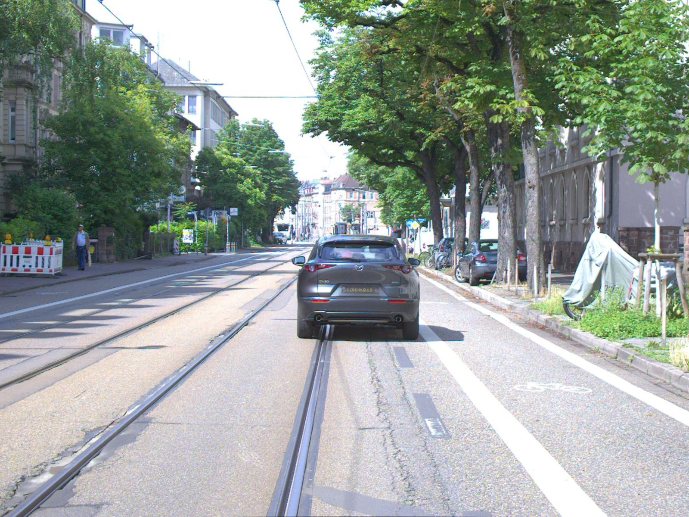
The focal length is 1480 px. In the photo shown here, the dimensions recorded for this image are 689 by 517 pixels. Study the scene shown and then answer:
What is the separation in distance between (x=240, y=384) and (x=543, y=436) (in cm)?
439

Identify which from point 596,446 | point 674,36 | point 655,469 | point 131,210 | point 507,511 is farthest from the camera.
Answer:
point 131,210

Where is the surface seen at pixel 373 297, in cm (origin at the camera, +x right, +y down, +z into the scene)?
(40, 52, 2027)

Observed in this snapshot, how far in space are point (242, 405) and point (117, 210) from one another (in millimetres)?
63751

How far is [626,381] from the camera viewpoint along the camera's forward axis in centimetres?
1652

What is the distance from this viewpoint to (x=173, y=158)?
7536 centimetres

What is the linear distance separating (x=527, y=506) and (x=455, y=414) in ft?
14.3

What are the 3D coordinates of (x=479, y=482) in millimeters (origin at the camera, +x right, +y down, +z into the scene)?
(842, 1384, 9167)

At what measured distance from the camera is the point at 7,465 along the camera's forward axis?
9735 mm

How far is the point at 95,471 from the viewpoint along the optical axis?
9.62 m

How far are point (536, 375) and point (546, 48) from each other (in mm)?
20309

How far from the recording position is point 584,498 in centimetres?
873

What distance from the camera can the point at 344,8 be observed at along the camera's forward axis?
41.0m

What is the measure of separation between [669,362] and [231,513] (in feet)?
33.6

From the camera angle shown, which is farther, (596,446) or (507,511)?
(596,446)

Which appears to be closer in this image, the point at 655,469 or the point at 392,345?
the point at 655,469

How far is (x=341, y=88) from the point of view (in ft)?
234

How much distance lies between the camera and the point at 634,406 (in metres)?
14.0

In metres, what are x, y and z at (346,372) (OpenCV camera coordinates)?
(0.02, 1.28, 16.76)

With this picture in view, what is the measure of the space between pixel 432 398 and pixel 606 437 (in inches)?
103

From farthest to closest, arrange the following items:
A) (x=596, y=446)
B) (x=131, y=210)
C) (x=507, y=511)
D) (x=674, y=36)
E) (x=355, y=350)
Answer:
(x=131, y=210), (x=674, y=36), (x=355, y=350), (x=596, y=446), (x=507, y=511)

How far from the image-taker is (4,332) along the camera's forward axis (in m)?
22.4

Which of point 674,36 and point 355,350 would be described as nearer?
point 355,350
